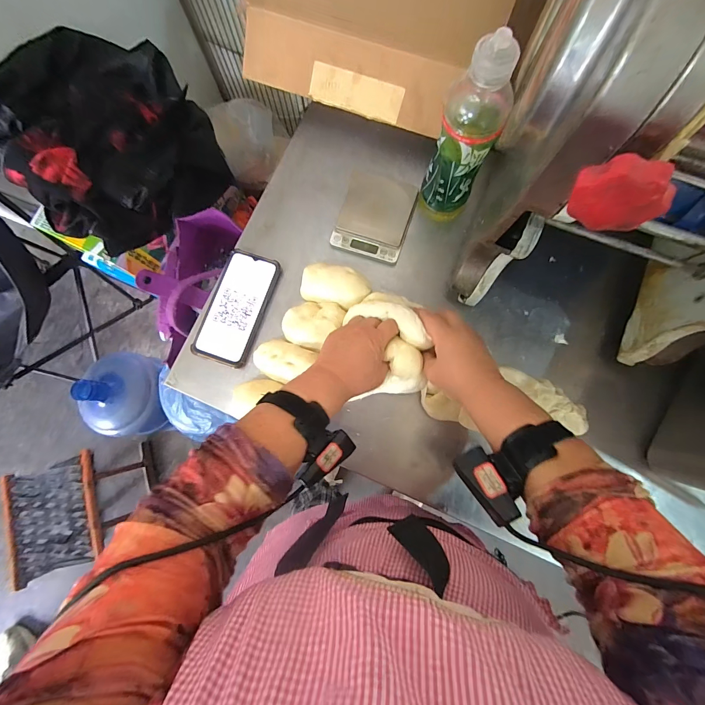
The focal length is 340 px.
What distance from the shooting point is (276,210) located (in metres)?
0.522

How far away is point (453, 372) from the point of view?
1.230 feet

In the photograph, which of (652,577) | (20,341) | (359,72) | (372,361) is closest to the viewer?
(652,577)

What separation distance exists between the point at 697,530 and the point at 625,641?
0.345 m

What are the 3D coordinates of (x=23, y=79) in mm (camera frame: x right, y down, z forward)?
(-560, -465, 570)

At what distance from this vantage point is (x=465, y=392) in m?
0.362

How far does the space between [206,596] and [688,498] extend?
1.904 ft

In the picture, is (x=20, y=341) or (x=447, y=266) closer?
(x=447, y=266)

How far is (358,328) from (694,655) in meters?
0.344

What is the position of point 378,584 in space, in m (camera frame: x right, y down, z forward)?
(0.017, 0.152, 0.220)

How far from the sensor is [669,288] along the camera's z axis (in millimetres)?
404

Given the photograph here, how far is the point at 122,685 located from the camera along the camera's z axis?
171 millimetres

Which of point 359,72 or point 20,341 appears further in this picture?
point 20,341

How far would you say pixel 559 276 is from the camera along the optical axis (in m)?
0.489

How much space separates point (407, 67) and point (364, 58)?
6.6 centimetres

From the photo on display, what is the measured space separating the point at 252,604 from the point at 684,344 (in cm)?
50.3

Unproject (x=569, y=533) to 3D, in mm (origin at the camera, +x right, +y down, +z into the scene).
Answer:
(169, 141, 261)

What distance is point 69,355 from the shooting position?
51.71 inches

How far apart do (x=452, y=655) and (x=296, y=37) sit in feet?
2.309

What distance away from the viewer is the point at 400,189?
0.511 meters

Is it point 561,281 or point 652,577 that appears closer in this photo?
point 652,577

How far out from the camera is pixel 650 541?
0.229 m

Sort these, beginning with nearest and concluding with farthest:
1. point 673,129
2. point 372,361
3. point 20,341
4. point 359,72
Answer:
point 673,129, point 372,361, point 359,72, point 20,341
